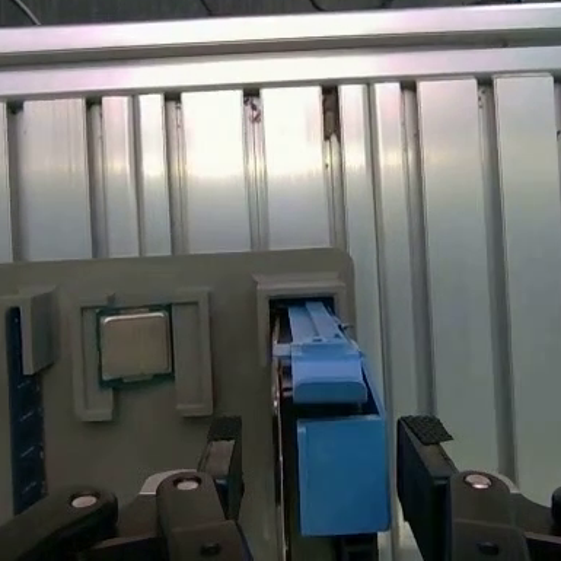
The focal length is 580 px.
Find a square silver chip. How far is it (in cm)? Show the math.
Pixel: (131, 346)
Edge pixels: (135, 309), (135, 381)
Span in the image = 381 − 309 = 72 px
Real span ≈ 3.4 cm
Distance from the camera = focal length × real span ÷ span in the image = 580 × 3.4 ÷ 72 = 27.4 cm
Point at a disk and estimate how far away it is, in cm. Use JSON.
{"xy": [328, 376], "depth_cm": 13.2}
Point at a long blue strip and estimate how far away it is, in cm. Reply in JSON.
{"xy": [16, 410], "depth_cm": 25.7}
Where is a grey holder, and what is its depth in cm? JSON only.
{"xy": [214, 279], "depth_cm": 28.3}
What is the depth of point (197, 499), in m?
0.105
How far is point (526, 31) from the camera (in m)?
0.297
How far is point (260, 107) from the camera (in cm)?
29.9
